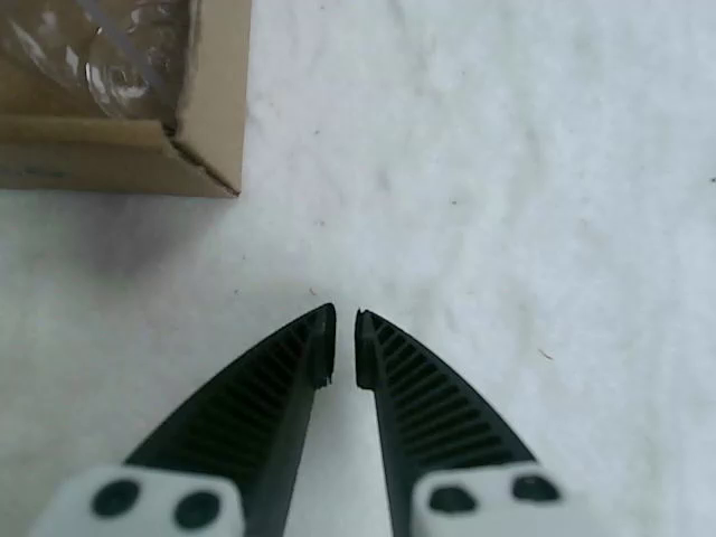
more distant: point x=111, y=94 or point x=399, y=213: point x=399, y=213
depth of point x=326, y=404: 18 cm
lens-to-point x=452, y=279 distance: 19 cm
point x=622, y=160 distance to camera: 20 cm
